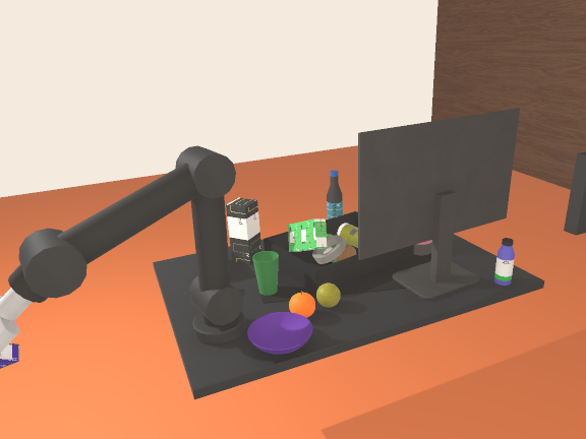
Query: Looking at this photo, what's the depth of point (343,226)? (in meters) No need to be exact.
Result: 1.7 metres.
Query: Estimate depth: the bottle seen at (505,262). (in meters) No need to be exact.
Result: 1.3 metres.
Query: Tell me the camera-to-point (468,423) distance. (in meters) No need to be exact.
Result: 1.9 metres.
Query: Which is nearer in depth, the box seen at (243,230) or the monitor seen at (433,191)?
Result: The monitor.
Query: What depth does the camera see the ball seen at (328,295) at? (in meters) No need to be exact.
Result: 1.3 metres.
